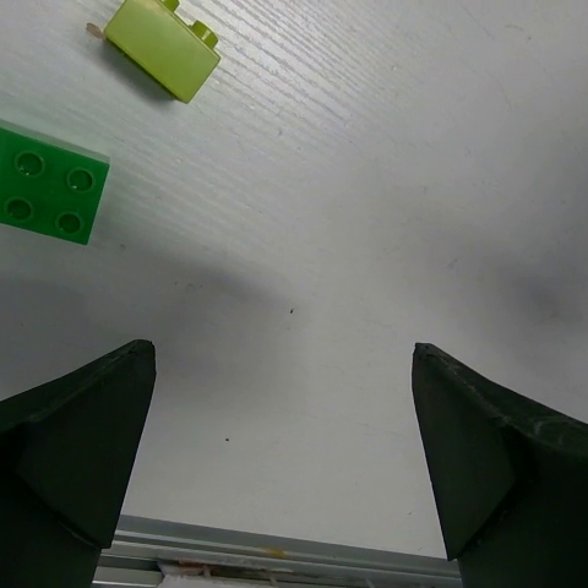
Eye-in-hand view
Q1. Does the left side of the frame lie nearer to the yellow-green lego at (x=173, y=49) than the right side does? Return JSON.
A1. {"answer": "yes"}

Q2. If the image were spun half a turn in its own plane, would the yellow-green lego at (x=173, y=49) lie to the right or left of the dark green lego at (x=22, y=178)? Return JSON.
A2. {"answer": "left"}

